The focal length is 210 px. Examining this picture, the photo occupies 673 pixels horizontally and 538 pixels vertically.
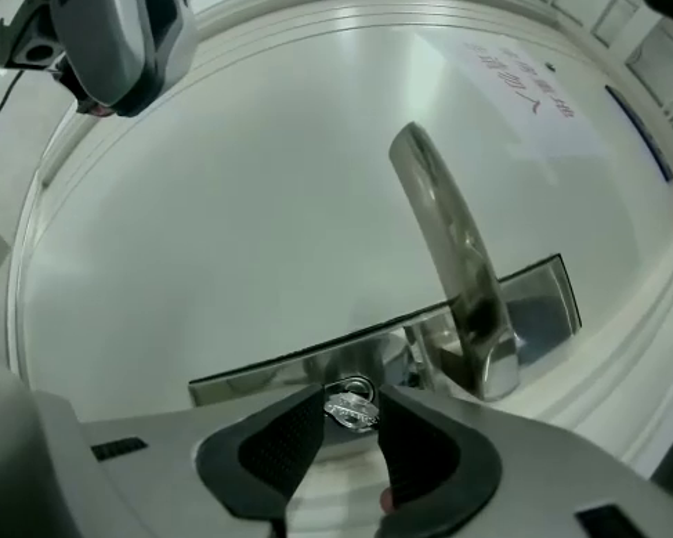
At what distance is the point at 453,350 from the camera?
0.368 ft

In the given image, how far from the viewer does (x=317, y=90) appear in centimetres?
19.7

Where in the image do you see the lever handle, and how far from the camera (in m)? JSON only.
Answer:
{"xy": [451, 249], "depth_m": 0.079}

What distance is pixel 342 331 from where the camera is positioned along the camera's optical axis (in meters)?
0.142

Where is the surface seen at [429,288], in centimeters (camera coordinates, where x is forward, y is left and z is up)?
(14.0, -6.6, -1.3)

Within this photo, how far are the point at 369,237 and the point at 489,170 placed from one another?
132mm

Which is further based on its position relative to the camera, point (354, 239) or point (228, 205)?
point (228, 205)

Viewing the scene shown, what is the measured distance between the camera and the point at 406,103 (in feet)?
0.588

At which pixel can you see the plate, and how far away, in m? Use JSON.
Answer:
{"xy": [266, 371], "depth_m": 0.136}

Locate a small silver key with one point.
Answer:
(351, 405)

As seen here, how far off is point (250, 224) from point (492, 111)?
28.1 centimetres

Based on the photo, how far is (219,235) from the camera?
0.566 feet

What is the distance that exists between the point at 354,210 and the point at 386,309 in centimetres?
7.9

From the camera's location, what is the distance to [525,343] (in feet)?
0.368

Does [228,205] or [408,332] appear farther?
[228,205]

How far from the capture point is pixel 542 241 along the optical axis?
5.26 inches

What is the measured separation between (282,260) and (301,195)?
0.057 metres

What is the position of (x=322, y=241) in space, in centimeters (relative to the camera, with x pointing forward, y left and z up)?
(15.8, 1.1, 2.1)

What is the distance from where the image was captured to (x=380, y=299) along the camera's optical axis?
143 millimetres

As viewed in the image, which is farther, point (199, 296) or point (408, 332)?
point (199, 296)
